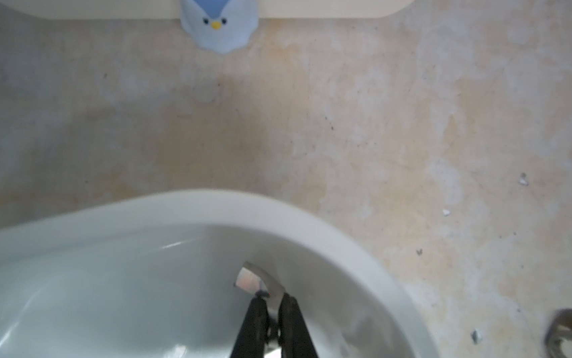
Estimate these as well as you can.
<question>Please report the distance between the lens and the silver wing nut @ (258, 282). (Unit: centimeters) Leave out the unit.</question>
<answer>9.6</answer>
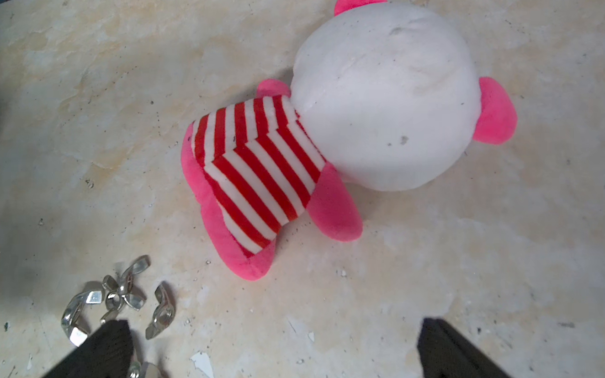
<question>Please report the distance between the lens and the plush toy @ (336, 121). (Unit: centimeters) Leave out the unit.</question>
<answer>17.0</answer>
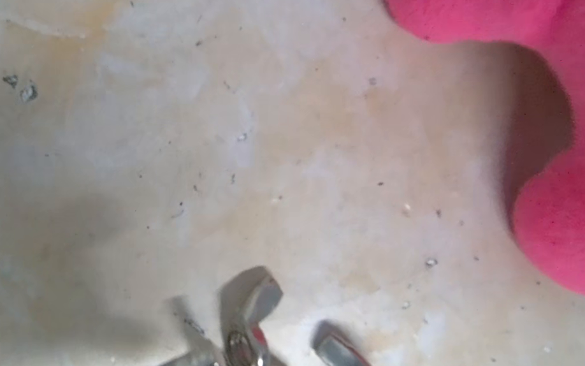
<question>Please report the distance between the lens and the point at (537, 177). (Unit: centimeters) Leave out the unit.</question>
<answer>14.6</answer>
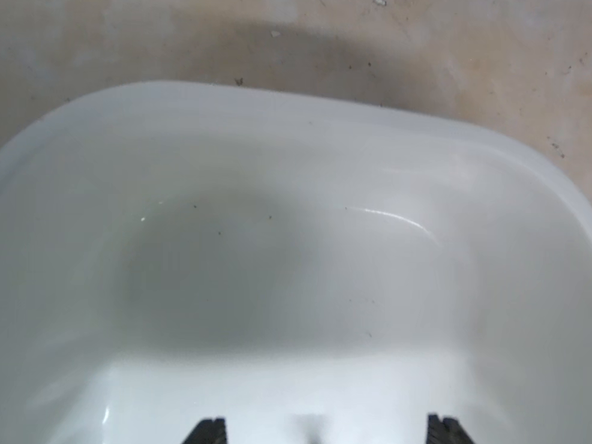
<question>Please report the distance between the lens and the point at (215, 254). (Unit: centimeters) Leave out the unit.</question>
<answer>15.7</answer>
